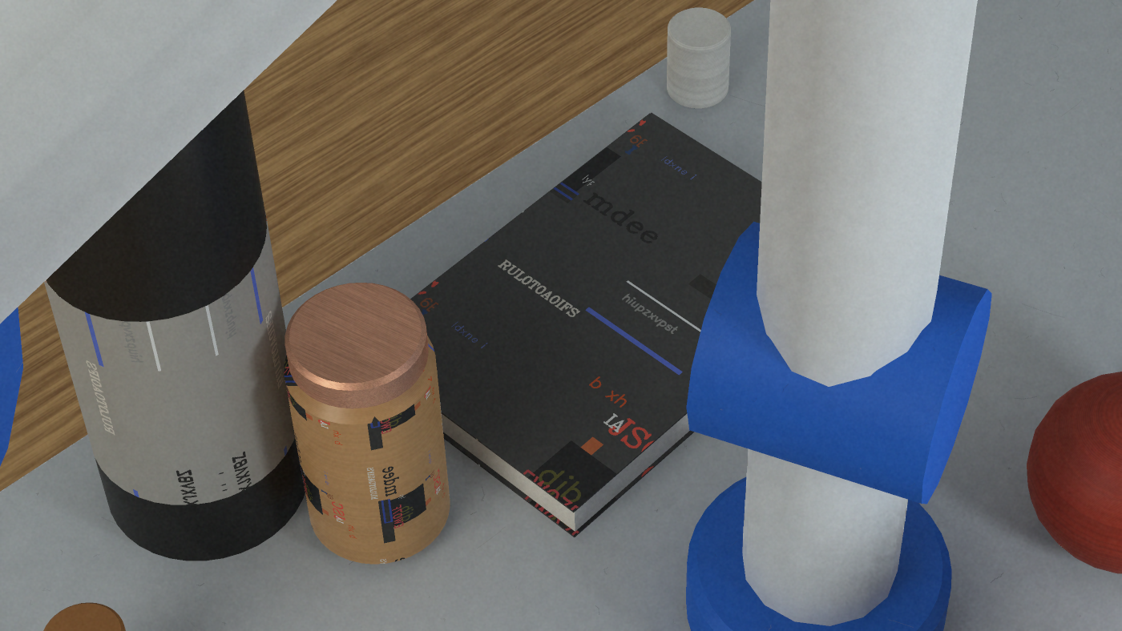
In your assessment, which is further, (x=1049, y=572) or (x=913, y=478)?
(x=1049, y=572)

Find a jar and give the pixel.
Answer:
[367, 422]

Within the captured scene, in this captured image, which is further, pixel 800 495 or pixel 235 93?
pixel 800 495

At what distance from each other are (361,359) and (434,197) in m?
1.29

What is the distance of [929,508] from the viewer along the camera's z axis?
996 mm

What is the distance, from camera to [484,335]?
1.04m

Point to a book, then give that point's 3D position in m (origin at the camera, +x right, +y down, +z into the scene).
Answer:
[588,321], at (0.012, 0.003, 1.044)

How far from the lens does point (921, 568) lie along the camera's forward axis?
3.062 ft

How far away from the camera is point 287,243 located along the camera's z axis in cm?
215.0

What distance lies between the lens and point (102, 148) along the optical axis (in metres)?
0.46

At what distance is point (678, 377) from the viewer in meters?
1.02

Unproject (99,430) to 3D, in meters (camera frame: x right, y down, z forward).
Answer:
(-0.185, 0.046, 0.938)

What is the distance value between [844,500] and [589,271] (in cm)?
24.5

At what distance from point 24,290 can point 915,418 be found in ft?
1.31

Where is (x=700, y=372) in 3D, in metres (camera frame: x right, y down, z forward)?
(0.049, 0.020, 0.819)

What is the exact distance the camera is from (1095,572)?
0.97m

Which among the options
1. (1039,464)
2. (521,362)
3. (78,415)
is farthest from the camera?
(78,415)

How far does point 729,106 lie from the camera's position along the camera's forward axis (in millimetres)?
1158

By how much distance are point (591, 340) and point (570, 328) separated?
0.038ft
